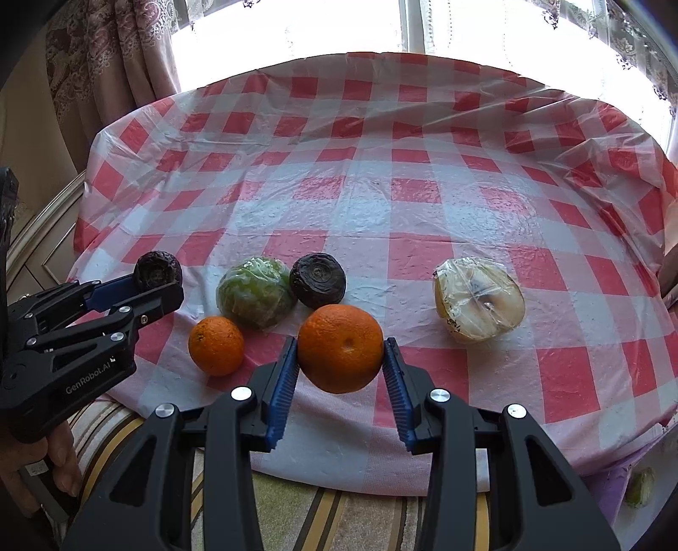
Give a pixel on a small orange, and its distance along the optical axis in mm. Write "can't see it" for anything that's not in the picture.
216,346, 141 millimetres
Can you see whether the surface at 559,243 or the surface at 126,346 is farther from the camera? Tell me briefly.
Probably the surface at 559,243.
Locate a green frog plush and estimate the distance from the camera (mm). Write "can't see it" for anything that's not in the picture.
can't see it
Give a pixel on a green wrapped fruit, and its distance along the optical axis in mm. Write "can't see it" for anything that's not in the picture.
255,291, 167 millimetres
